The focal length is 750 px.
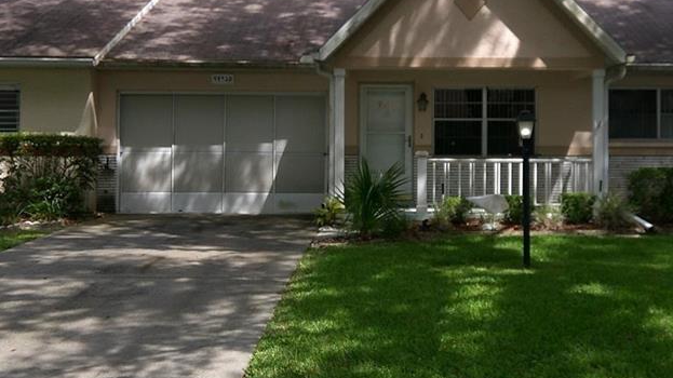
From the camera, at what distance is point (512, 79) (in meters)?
13.4

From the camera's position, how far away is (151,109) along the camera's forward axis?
1443 cm

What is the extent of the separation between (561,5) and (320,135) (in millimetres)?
5174

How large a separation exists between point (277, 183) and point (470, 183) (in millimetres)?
3875

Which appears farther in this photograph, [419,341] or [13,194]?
[13,194]

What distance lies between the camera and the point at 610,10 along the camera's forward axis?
615 inches

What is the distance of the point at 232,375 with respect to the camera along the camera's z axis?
5465 mm

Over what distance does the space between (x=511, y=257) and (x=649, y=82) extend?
6560mm

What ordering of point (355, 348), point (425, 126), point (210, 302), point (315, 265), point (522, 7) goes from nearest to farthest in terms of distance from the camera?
point (355, 348) → point (210, 302) → point (315, 265) → point (522, 7) → point (425, 126)

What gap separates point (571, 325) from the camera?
19.6ft

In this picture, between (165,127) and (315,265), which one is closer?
(315,265)

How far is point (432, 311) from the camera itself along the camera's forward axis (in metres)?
6.59

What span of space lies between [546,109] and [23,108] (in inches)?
377

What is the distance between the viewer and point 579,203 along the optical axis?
38.5ft

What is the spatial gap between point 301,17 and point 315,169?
137 inches

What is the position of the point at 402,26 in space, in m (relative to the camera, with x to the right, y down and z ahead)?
(1.05, -2.60, 11.78)

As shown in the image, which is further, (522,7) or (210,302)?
(522,7)

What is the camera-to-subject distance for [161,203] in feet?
47.5

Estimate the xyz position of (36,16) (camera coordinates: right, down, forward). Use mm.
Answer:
(-6032, -3500, 15587)

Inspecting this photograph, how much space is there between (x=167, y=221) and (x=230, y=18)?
477 centimetres

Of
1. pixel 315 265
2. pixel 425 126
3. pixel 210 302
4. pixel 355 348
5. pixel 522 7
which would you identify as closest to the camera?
pixel 355 348

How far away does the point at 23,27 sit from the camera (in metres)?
15.0

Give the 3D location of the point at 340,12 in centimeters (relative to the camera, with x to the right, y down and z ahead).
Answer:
(9, -380, 1592)
